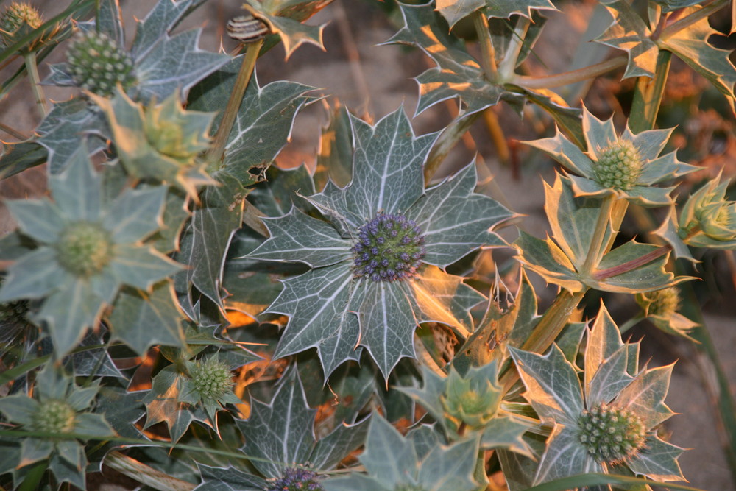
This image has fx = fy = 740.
What does the spiny leaf at column 147, row 319 measure across? Use millimeters. No need to be exact. approx. 19 millimeters
gripper aperture needed for the thick green stem at column 233, row 104? Use millimeters. No need to be exact. approx. 4 millimeters
How long is the thistle flower head at column 617, row 162 physically? Use millimeters. No need to be exact. approx. 57 millimeters
how far is the thick green stem at column 233, row 104 from the thistle flower head at column 617, row 162 in real life
Use millimeters. No need to be exact. approx. 129 millimeters
Who's closer to the camera, the thick green stem at column 233, row 104 or the spiny leaf at column 147, row 319? the spiny leaf
